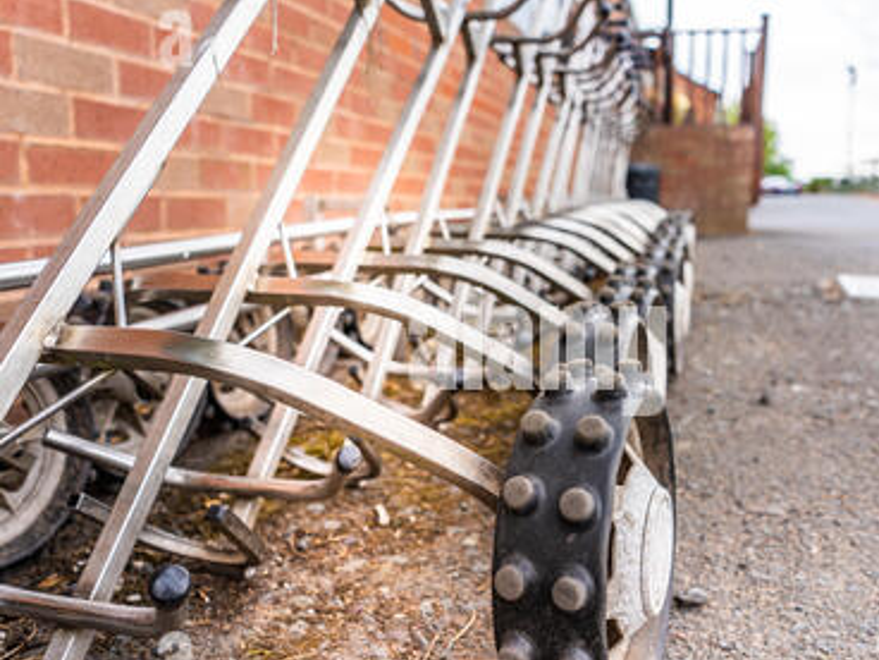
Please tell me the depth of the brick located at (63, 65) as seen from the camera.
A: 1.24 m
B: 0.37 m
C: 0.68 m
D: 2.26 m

D

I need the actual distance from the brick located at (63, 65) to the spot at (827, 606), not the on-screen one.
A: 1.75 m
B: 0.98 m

A

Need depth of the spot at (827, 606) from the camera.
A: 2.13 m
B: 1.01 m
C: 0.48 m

A

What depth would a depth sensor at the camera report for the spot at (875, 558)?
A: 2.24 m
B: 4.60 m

A

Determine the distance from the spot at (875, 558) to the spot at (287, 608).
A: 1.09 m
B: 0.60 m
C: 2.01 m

A

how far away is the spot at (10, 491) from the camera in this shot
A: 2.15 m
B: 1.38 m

A

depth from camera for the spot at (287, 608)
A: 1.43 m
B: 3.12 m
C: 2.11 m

C

